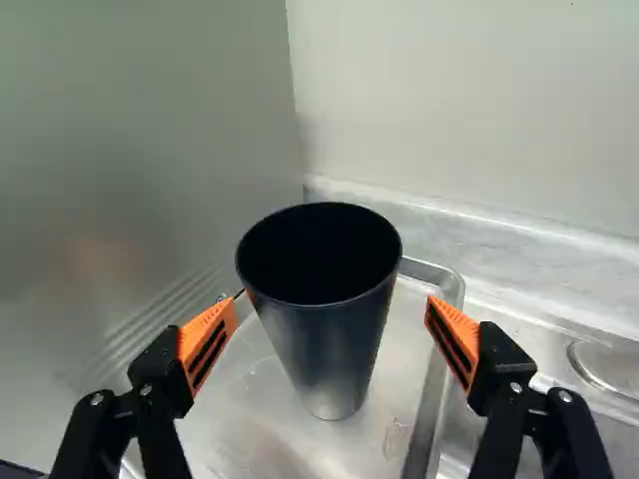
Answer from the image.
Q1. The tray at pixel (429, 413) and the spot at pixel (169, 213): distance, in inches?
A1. around 10.5 in

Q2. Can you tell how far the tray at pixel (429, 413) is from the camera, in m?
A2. around 0.197 m

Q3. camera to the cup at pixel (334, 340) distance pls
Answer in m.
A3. around 0.119 m

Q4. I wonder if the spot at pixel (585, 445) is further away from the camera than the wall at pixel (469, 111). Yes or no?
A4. no

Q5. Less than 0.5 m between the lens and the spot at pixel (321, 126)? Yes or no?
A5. yes

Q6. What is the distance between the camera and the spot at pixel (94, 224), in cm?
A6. around 14.5 cm

